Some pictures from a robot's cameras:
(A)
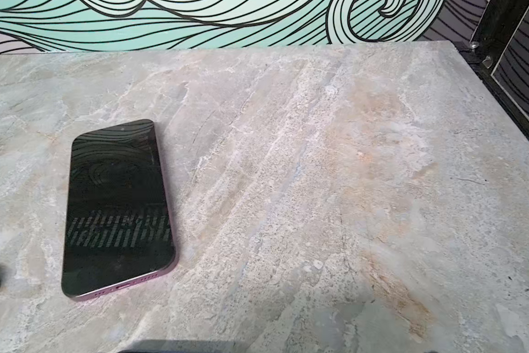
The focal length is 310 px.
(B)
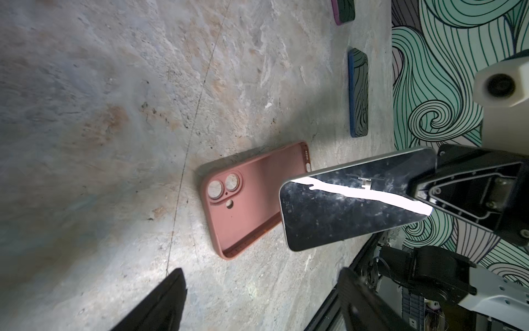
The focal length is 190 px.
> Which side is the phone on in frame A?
left
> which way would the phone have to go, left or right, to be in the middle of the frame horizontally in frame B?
left
